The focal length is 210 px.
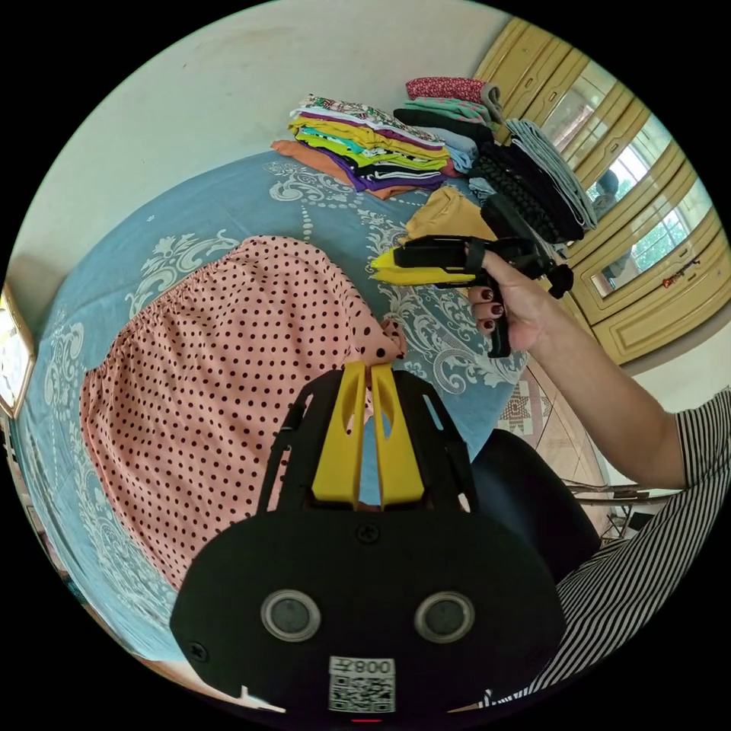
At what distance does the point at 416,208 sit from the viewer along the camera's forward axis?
499mm

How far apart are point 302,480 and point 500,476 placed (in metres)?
0.376

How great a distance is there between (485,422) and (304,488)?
0.366 m

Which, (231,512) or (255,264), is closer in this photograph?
(231,512)

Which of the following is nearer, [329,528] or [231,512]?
[329,528]

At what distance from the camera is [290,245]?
315 millimetres

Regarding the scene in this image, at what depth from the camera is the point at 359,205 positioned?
45.0 centimetres

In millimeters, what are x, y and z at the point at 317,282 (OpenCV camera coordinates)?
(-82, -144, 323)

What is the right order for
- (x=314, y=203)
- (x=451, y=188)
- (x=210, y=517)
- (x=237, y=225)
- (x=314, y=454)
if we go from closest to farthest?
(x=314, y=454) → (x=210, y=517) → (x=237, y=225) → (x=314, y=203) → (x=451, y=188)

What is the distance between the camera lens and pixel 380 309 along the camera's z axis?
0.365 m

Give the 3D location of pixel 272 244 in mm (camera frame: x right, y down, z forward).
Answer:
(-164, -222, 311)

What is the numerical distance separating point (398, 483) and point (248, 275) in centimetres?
36.5

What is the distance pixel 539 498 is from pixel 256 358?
52.1 cm

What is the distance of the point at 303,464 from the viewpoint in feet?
0.227

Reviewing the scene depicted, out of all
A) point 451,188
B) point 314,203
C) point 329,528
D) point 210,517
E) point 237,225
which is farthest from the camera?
point 451,188

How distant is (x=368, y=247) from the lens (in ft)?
1.330

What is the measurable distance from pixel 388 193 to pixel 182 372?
643mm

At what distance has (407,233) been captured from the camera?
0.447 m

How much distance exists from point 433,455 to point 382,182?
0.665 meters

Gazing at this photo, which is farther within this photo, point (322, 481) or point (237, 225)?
point (237, 225)

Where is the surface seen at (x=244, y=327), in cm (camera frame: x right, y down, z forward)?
(-18.3, -6.6, 28.5)

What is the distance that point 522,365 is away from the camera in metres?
0.408

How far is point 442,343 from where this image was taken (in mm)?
371
